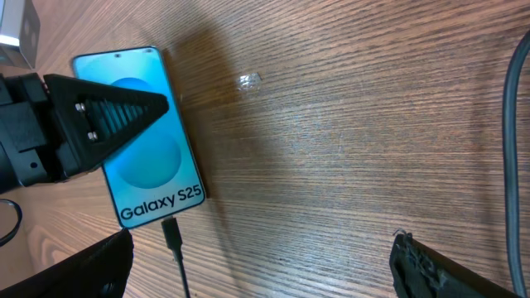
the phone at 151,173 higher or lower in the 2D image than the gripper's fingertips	higher
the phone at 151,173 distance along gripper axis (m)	0.11
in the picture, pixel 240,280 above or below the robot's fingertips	below
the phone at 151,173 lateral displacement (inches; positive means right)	-3
